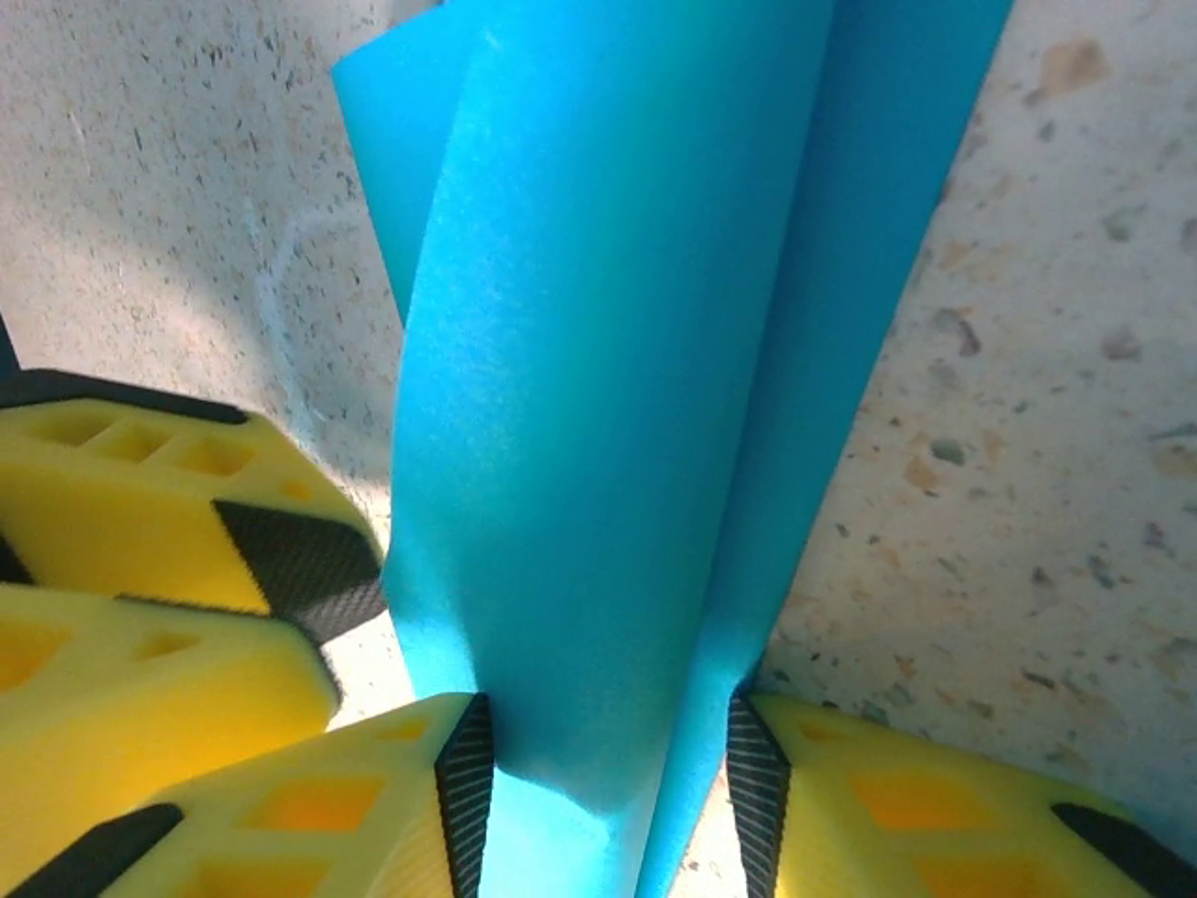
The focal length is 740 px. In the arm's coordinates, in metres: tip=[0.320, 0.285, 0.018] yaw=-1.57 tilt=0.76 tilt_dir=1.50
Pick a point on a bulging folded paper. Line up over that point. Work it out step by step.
Bulging folded paper: at (618, 375)
Going straight down, the gripper lands at: (612, 728)
Error right in the image: about 0.007 m
Error up in the image: about 0.050 m
Image right, in the arm's axes = (cos(yaw), sin(yaw)) = (cos(-1.57), sin(-1.57)) = (0.001, -1.000)
Image up, in the arm's axes = (-sin(yaw), cos(yaw)) = (1.000, 0.001)
Move = error right * image right + error up * image up = 0.007 * (0.001, -1.000) + 0.050 * (1.000, 0.001) = (0.050, -0.007) m
Target = tip + move = (0.320, 0.285) + (0.050, -0.007) = (0.370, 0.278) m
Length of the move = sqrt(0.050^2 + (-0.007)^2) = 0.050 m
Lined up before moving (within 0.02 m)? 0.050 >= 0.02, so no
